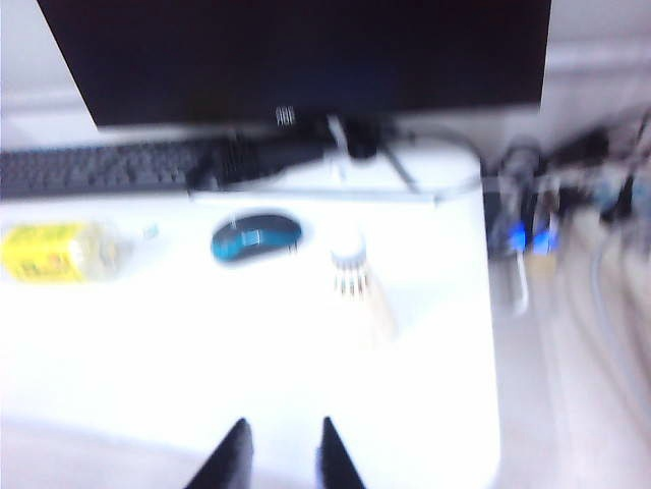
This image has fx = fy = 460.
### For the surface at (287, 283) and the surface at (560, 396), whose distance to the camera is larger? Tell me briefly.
That's the surface at (287, 283).

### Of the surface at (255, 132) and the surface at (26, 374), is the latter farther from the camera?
no

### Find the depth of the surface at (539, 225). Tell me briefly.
Looks like 521mm.

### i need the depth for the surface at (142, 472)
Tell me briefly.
Roughly 378mm.

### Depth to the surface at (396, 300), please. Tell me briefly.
I'd estimate 406mm.

